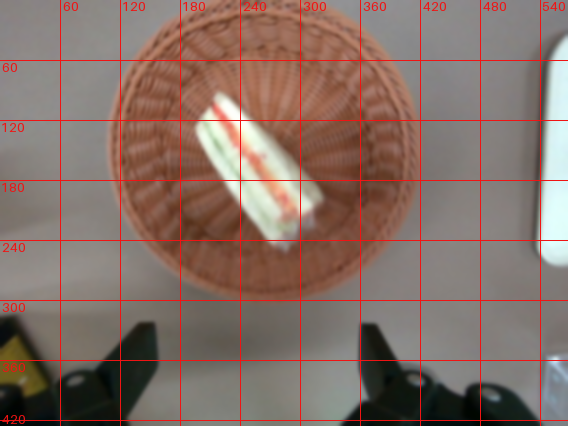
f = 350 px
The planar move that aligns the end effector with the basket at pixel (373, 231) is 10.3 cm right and 0.6 cm up.
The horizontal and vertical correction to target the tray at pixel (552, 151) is 30.6 cm right and 8.8 cm up.
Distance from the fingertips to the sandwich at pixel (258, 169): 15.2 cm.
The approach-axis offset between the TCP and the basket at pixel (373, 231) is 19.7 cm.
